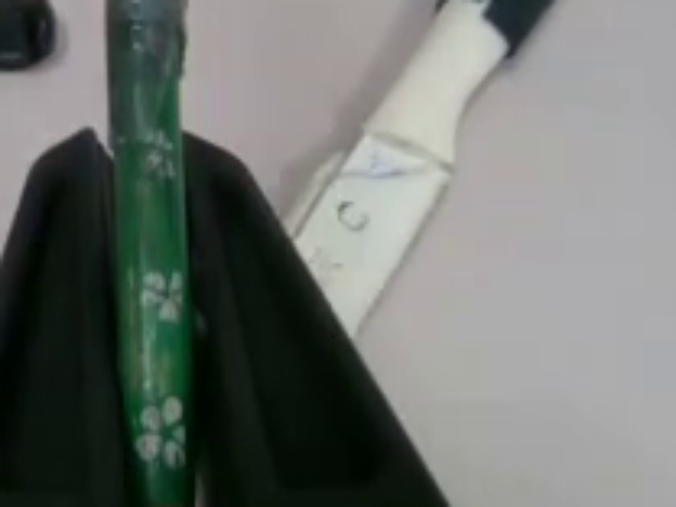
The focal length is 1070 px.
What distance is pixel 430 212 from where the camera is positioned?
0.252 meters

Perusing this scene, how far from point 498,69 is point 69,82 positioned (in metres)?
0.110

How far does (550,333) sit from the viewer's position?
10.40 inches

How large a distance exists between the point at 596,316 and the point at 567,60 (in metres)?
0.068

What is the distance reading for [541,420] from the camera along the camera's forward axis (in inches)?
10.09

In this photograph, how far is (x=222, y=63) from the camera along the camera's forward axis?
0.837ft

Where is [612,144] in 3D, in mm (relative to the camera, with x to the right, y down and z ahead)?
(66, -28, 288)

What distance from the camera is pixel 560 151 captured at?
28.1 centimetres

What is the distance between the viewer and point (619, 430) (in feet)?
0.862

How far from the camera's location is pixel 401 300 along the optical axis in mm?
252

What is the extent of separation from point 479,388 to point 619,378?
0.115ft

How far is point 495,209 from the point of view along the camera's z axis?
0.269m

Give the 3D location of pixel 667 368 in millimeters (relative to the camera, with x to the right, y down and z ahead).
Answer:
(73, 26, 273)

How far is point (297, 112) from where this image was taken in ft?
0.848

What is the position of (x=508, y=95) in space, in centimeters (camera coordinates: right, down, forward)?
(4.1, -4.0, 28.1)
